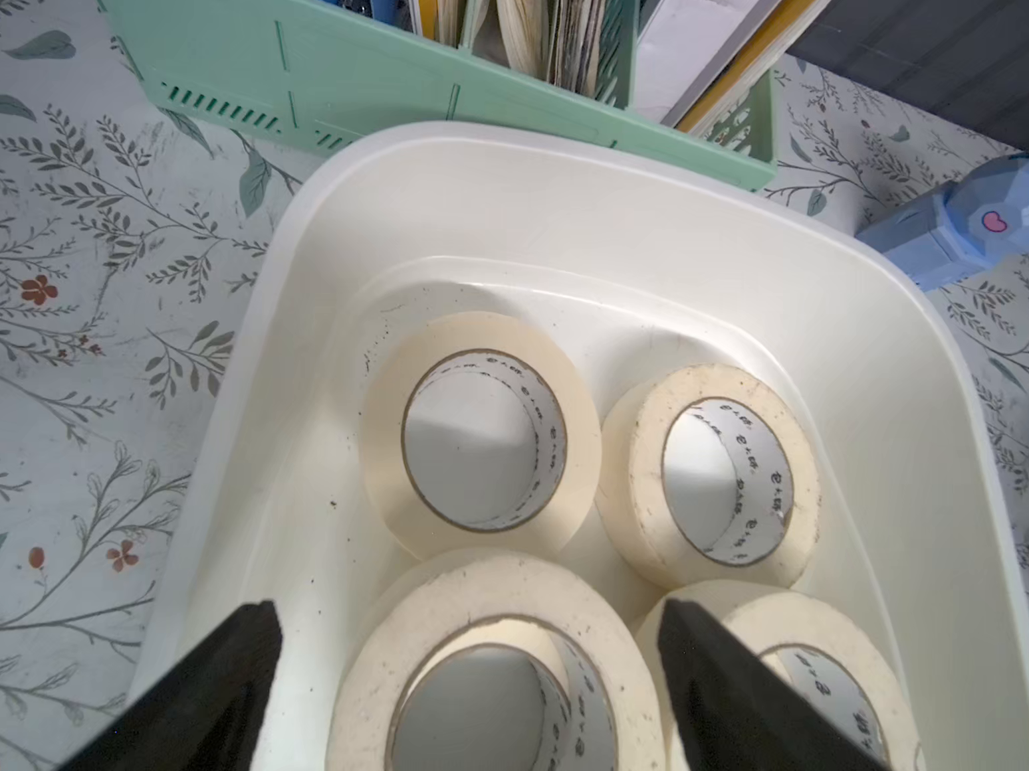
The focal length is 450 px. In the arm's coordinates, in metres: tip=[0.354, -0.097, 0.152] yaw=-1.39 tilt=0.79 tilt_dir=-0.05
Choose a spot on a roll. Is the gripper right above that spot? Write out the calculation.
Roll: pixel (488, 588)
Going straight down, the gripper lands at: (422, 582)
Gap right in the picture ≈ 0.024 m
Gap up in the picture ≈ -0.002 m
Picture right, in the arm's axes = (cos(yaw), sin(yaw)) = (cos(-1.39), sin(-1.39)) = (0.180, -0.984)
Picture up, in the arm's axes = (-sin(yaw), cos(yaw)) = (0.984, 0.180)
Move = gap right × picture right + gap up × picture up = 0.024 × (0.180, -0.984) + (-0.002) × (0.984, 0.180) = (0.002, -0.024) m
New position = tip + move = (0.354, -0.097) + (0.002, -0.024) = (0.356, -0.121) m
Length of the move = √(0.002² + (-0.024)²) = 0.024 m
Lined up (within 0.02 m)? 0.024 ≥ 0.02, so no
